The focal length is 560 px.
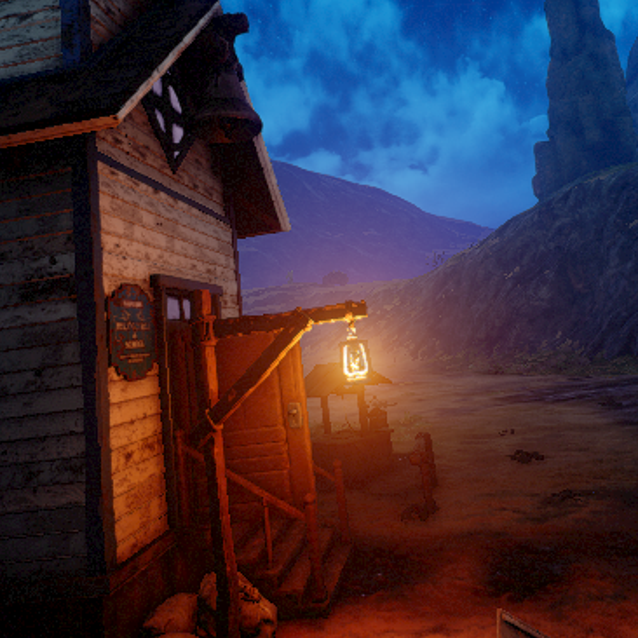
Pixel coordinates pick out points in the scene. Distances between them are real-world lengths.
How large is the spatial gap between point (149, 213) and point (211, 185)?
2347 millimetres

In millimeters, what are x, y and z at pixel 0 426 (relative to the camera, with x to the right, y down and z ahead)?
(-3008, 967, 5807)

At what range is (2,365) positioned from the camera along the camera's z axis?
19.1 ft

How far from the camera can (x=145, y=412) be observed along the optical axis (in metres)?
6.38

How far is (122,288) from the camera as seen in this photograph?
6075mm

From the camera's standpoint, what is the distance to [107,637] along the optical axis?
18.6 ft

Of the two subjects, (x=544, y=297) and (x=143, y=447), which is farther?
(x=544, y=297)

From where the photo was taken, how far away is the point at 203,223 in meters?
8.38

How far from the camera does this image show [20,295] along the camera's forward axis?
19.0ft

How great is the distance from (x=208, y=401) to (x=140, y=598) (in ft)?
7.78

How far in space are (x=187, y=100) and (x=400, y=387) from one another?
23748mm

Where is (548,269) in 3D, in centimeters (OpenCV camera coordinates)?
(1746, -386, 4092)

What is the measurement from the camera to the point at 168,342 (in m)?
6.77

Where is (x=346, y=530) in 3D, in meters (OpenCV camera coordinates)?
(0.40, 2.74, 7.86)

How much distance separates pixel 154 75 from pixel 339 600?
19.4ft

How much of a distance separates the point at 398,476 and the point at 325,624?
5710 millimetres

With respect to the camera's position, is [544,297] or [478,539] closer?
[478,539]

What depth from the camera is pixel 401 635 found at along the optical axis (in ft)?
18.2

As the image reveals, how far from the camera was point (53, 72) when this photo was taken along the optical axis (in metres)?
5.79

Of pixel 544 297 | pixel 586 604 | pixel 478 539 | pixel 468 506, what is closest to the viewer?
pixel 586 604

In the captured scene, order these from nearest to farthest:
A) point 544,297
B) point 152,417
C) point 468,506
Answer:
1. point 152,417
2. point 468,506
3. point 544,297

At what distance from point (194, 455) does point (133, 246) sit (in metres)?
2.44

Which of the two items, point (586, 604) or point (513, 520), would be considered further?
point (513, 520)
